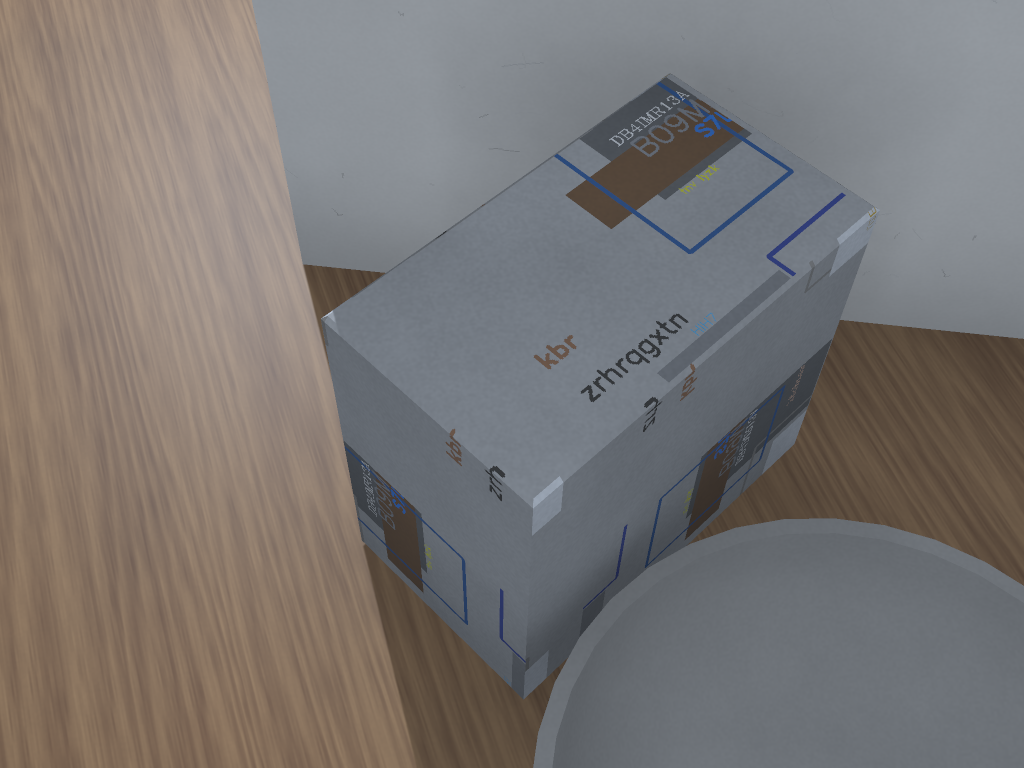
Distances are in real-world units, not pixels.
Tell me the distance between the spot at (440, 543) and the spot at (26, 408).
around 0.110 m
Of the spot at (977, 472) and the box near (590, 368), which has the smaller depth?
the box near (590, 368)
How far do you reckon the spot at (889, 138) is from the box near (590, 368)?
around 0.093 m
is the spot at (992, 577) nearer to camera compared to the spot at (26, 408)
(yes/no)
yes
